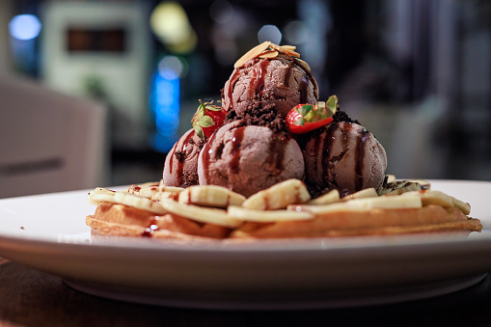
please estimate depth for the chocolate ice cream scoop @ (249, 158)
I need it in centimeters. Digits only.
34.1
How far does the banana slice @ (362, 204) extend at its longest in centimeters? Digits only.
5.8
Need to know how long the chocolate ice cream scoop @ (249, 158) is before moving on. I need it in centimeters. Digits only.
4.9
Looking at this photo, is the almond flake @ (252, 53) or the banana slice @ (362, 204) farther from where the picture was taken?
almond flake
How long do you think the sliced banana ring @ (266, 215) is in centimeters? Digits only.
3.6
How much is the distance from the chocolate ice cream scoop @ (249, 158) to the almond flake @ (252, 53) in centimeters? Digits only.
7.6
